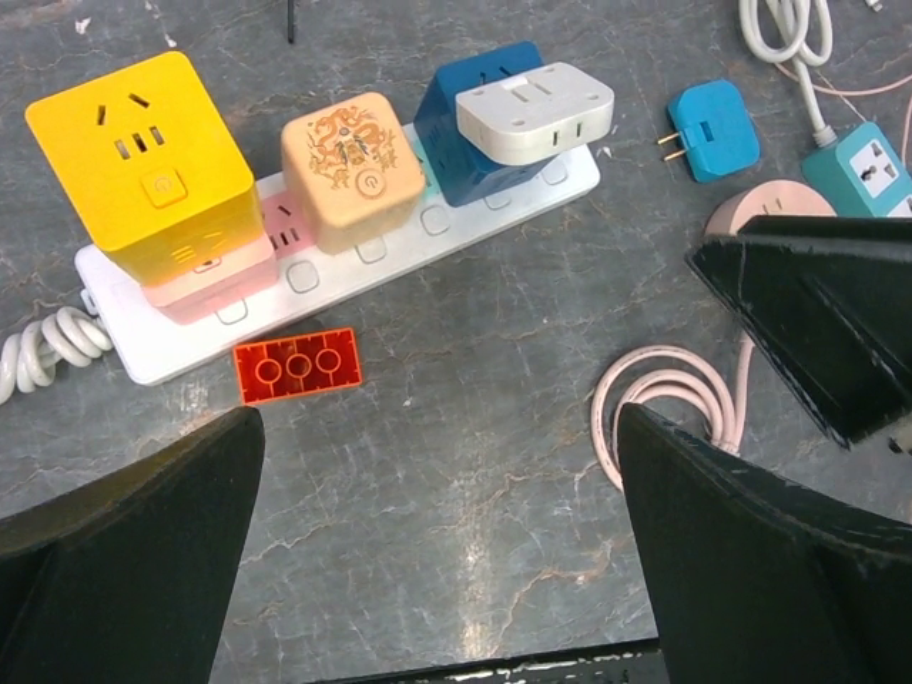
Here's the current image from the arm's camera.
Viewed upside down, would the whole power strip look higher in the photo than the tan cube at (349,164)?
Options: no | yes
Answer: yes
Suppose a leash fixed at the camera lets a toy go as far as the yellow cube at (148,164) at most. Could the toy get to the whole power strip?
Options: no | yes
Answer: no
If the image is revealed gradually from the bottom up, which of the white plug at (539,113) or the whole power strip appears first?
Options: the whole power strip | the white plug
Answer: the whole power strip
From the camera's view, which of the two is not the leftmost: the white plug or the tan cube at (349,164)?
Options: the tan cube | the white plug
Answer: the white plug
Suppose the image is cut down the middle and the two halves trade places. Would the whole power strip then sit in the left-hand half?
Options: no | yes
Answer: no
If you ran np.fliplr on the photo, which side would the whole power strip appear on, right or left?
Options: left | right
Answer: right
